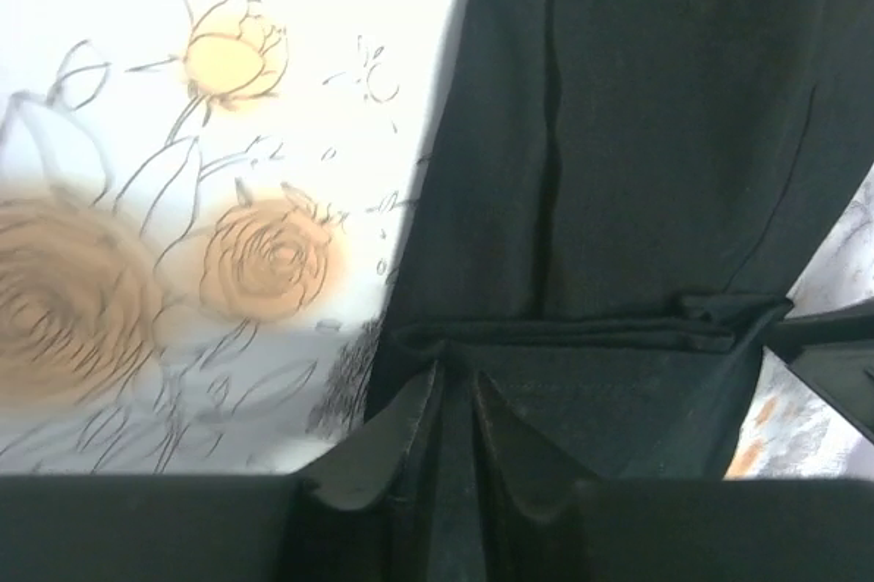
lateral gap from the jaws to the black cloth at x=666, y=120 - Right 65 mm.
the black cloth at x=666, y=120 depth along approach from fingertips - 75 mm.
